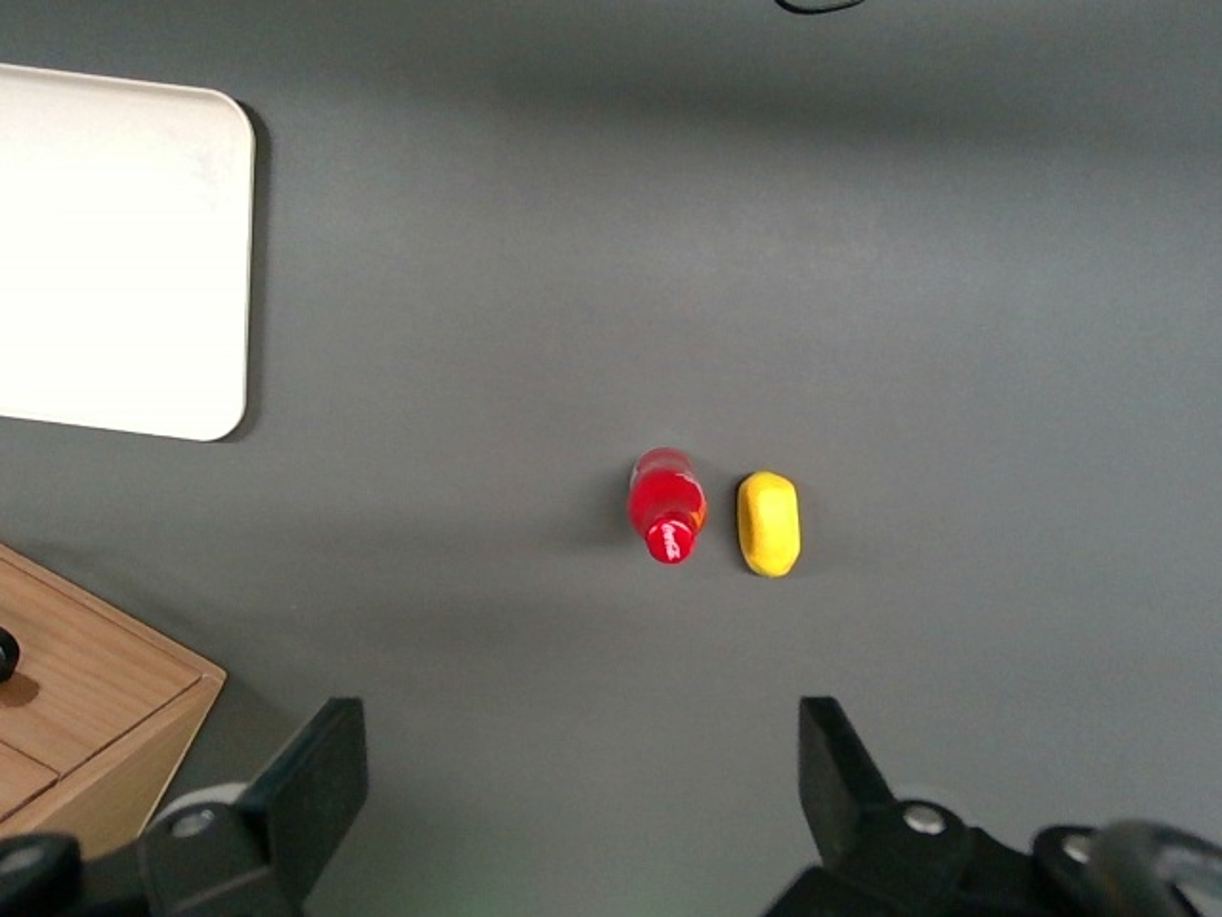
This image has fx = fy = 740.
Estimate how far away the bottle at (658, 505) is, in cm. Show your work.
Physical size ≈ 4.8 cm
Opposite edges: (629, 505), (705, 505)
Size in pixels = 705 − 629 = 76 px
Depth = focal length × physical size / size in pixels = 740 × 4.8 / 76 = 46.7 cm
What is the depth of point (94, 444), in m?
0.600
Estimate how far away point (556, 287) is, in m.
0.571
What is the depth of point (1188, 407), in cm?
57.5
